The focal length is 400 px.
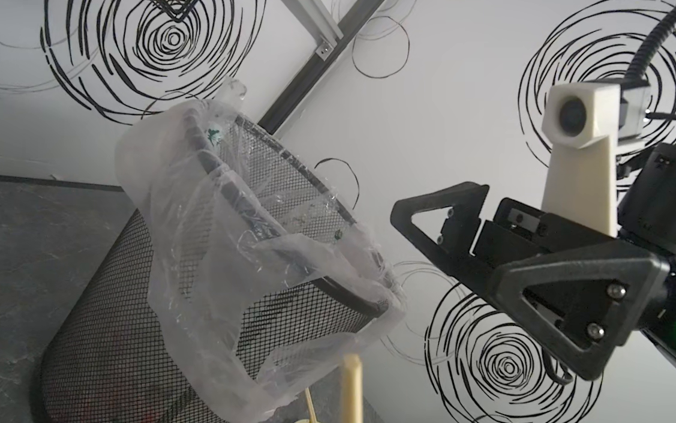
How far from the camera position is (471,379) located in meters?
0.76

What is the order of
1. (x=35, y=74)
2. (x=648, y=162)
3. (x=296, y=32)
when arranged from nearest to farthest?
1. (x=648, y=162)
2. (x=35, y=74)
3. (x=296, y=32)

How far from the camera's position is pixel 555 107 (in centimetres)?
24.0

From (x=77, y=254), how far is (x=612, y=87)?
0.56 metres

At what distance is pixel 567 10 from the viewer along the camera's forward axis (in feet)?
2.40

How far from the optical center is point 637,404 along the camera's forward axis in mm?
676

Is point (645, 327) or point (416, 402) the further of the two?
point (416, 402)

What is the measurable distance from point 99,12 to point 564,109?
20.15 inches

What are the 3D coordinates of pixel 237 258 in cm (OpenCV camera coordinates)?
(-5.8, 2.6, 23.2)

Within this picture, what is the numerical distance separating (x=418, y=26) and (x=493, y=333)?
22.78 inches

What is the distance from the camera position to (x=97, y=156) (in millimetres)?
630

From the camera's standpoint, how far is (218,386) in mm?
271

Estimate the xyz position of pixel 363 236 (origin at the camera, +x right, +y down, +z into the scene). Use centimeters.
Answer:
(2.9, 2.6, 43.5)

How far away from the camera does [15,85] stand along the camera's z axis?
1.562 feet

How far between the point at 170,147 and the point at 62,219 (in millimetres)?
345

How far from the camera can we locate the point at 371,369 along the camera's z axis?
0.82 m

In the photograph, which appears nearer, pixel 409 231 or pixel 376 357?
pixel 409 231

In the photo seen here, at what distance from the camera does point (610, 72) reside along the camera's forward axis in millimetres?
709

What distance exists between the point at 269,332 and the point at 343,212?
20.9cm

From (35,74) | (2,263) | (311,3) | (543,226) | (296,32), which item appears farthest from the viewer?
(296,32)

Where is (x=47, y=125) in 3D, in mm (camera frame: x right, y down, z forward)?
(-376, -103, 535)

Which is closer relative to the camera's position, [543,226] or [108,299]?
[543,226]

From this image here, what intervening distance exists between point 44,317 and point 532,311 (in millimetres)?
448
